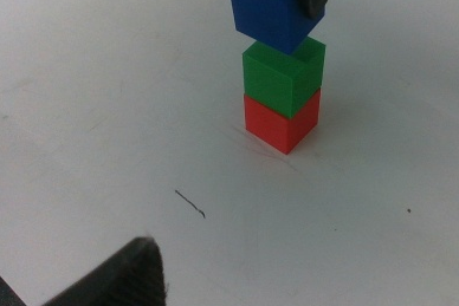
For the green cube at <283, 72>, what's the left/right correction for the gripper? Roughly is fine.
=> left 20mm
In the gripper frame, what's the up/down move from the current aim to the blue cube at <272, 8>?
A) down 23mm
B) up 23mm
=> B
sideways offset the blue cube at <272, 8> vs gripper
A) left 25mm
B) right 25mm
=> A
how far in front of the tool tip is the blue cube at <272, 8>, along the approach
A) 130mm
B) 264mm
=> B
